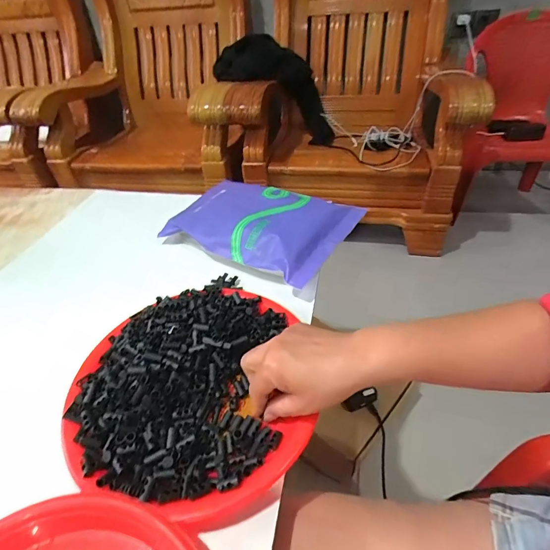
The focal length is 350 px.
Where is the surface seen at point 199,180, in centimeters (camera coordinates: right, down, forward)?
(-28.4, -35.7, 133.3)

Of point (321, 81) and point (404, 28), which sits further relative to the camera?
point (321, 81)

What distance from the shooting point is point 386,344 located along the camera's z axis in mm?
299

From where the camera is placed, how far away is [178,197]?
0.737 meters

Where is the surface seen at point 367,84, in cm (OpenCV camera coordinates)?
(41.1, -84.4, 157.5)

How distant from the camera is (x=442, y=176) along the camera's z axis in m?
1.156

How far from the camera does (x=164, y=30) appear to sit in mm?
1544

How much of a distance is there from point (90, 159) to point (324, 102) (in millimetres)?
1011

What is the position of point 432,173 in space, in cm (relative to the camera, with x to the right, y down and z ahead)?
(51.6, -33.1, 116.0)

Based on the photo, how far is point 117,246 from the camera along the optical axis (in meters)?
0.739

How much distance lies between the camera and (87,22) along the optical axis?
1602 mm

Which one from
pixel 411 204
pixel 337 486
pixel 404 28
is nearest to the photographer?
pixel 337 486

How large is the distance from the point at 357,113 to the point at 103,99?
1.188 meters

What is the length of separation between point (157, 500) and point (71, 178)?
144.6 cm

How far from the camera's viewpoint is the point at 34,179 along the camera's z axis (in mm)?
1423

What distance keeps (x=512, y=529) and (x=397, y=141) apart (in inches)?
49.42

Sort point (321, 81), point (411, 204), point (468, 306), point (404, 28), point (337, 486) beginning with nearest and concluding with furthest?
point (337, 486) < point (411, 204) < point (404, 28) < point (468, 306) < point (321, 81)

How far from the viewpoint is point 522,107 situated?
4.564 feet

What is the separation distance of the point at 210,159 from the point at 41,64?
1.165m

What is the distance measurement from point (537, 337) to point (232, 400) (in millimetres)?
286

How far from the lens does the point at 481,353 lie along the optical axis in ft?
1.022

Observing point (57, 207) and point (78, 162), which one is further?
point (78, 162)
